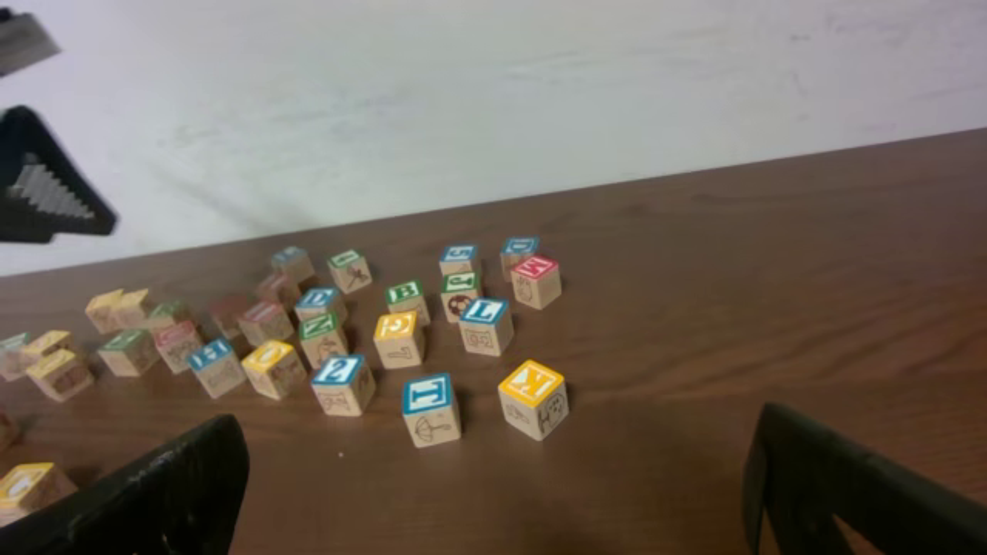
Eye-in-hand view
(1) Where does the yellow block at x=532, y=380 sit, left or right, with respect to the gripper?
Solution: right
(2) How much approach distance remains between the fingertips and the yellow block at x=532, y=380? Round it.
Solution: about 18 centimetres
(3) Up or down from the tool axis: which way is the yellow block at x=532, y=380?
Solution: down
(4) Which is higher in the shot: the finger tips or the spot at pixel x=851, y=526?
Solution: the finger tips
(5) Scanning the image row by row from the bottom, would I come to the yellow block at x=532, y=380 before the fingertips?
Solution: no
